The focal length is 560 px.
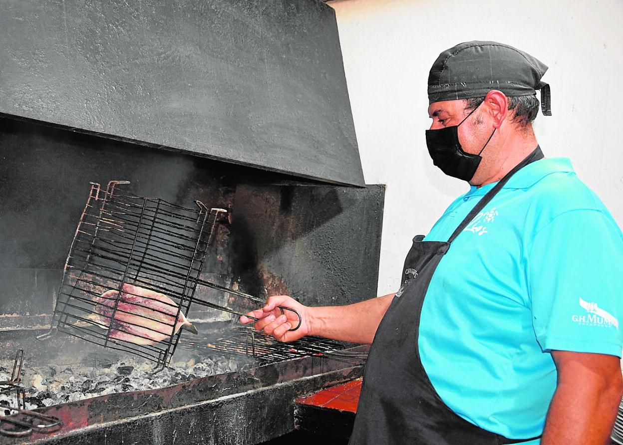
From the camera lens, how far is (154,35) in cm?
237

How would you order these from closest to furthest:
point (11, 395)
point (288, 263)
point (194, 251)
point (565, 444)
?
point (565, 444) → point (11, 395) → point (194, 251) → point (288, 263)

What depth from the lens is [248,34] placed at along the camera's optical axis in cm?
286

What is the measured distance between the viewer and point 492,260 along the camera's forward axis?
1.41m

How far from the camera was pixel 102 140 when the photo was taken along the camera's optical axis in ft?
10.3

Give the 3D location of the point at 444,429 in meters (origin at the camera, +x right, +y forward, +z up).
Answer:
(0.35, 1.48, -0.55)

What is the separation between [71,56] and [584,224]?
1.78 m

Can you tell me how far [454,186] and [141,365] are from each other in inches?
80.3

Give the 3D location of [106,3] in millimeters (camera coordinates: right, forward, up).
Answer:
(-811, 2201, 866)

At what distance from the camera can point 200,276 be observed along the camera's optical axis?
375 centimetres

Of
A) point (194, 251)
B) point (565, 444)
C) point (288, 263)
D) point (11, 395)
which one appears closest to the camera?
point (565, 444)

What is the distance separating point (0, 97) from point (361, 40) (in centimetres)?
265

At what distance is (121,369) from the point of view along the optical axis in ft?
8.52

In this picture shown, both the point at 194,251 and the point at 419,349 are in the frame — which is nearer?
the point at 419,349

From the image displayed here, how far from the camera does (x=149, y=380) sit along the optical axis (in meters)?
2.43

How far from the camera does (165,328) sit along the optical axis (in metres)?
2.76

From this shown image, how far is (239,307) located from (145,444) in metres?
1.94

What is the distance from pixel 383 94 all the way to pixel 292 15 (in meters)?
0.88

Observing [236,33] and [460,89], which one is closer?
[460,89]

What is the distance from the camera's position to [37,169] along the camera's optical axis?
2.93m

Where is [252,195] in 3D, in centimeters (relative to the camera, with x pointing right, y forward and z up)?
(-41, 388, 19)

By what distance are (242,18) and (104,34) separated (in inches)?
34.6

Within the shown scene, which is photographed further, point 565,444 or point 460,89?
point 460,89
